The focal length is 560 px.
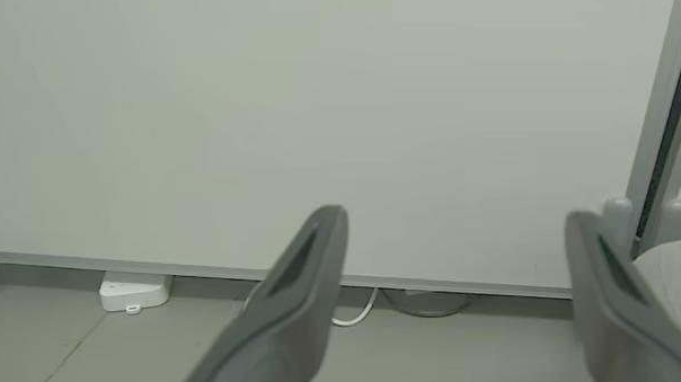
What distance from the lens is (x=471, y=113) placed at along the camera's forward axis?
0.663 meters

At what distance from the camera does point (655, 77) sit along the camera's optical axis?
59.3cm

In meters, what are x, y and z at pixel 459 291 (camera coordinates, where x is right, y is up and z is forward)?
(0.176, -0.150, 0.807)

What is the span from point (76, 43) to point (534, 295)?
2.251 feet

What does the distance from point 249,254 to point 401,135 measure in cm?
29.6

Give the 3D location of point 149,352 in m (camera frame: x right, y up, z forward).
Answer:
(-0.261, -0.225, 0.830)

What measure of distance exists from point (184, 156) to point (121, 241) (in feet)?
0.614

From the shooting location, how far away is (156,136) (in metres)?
0.766

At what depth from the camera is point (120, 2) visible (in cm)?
68.6

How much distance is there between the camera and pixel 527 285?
77.6 centimetres

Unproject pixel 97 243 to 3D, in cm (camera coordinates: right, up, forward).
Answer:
(-34.4, -7.7, 87.8)

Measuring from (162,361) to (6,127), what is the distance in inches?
14.44

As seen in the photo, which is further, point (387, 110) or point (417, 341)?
point (417, 341)

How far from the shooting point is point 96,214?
0.850 m

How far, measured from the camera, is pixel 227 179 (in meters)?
0.780

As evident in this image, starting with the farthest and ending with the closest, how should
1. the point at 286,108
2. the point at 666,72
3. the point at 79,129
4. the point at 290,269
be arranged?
the point at 79,129 → the point at 286,108 → the point at 666,72 → the point at 290,269

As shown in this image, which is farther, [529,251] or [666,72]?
[529,251]

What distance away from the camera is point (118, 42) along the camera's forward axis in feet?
2.332

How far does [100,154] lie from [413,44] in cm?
44.1

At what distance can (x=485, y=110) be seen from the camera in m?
0.658

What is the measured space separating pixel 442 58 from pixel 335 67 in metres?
0.128

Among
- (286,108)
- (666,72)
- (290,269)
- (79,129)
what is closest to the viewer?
(290,269)
